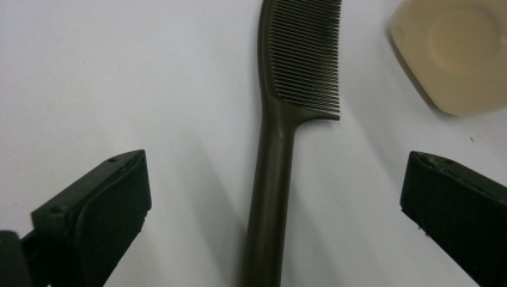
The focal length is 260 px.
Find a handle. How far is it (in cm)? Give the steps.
Pixel: (269, 197)
Edges: (251, 200), (286, 204)
Size in pixels = sqrt((286 - 251)^2 + (204 - 200)^2) = 35 px
Actual size ≈ 1.8 cm
Distance from the camera = focal length * actual size / size in pixels = 260 * 1.8 / 35 = 13.4 cm
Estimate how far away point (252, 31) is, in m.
0.161
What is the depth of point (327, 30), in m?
0.163
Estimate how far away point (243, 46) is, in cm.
15.8
